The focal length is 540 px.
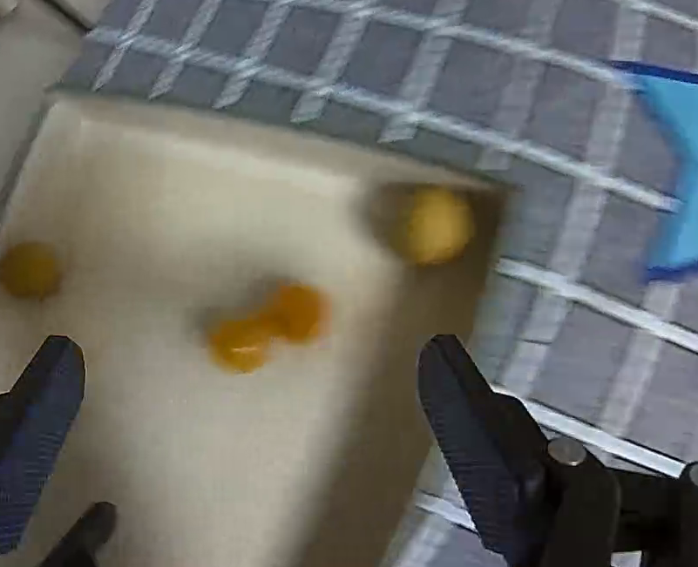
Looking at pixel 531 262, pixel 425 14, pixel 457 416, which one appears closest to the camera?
pixel 457 416

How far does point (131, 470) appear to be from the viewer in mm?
199

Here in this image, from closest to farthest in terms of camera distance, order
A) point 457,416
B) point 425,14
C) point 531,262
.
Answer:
point 457,416 → point 531,262 → point 425,14

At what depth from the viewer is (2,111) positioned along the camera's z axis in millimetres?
1027

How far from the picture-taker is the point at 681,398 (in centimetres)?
16.3

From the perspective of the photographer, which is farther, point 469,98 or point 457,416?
point 469,98

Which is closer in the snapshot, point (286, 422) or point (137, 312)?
point (286, 422)

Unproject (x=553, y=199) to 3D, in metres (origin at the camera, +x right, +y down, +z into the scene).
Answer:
(0.076, -0.028, 0.185)

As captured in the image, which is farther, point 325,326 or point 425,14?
point 425,14

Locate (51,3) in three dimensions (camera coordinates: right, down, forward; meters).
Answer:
(-0.511, -0.485, 0.740)

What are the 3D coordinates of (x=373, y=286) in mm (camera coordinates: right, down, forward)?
(9, 1, 193)

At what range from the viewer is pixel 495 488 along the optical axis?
81mm

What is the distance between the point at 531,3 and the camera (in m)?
0.198

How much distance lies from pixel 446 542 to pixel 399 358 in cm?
7.0

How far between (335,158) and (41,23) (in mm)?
1285

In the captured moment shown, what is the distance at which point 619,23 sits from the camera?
0.615ft

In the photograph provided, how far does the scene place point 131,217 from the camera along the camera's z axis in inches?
8.72

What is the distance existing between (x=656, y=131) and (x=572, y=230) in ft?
0.180

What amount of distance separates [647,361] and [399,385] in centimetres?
9.0

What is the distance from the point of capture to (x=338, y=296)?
0.640 feet

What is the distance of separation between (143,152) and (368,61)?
0.110m

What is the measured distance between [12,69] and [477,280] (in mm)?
1318

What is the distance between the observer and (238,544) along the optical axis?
0.185 m
